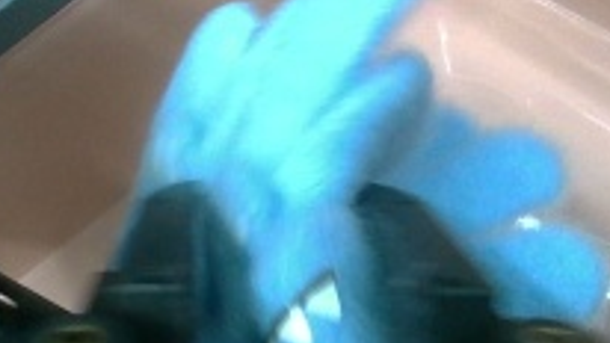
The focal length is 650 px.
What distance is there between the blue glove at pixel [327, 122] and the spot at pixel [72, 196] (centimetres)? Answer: approximately 15.1 cm
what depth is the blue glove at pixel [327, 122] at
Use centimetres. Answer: approximately 9.4 cm
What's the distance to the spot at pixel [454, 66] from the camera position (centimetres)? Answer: approximately 22.9 cm
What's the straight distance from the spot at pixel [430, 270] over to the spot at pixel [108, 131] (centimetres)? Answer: approximately 16.0 cm
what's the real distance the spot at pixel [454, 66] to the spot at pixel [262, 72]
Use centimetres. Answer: approximately 14.3 cm
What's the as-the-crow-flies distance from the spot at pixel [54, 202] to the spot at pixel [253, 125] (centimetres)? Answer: approximately 14.5 cm
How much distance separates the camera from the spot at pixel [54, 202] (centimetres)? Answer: approximately 21.5 cm
